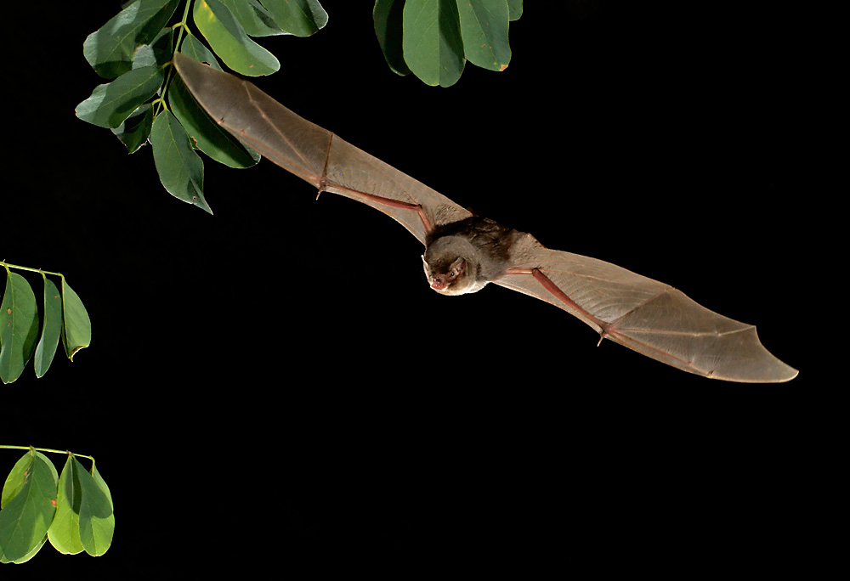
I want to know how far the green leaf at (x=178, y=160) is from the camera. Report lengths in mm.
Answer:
about 355 millimeters
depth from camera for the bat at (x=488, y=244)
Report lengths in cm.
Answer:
about 36.1 centimeters
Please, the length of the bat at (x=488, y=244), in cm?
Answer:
about 33.6 centimeters
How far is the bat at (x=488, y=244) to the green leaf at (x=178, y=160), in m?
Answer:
about 0.153 meters
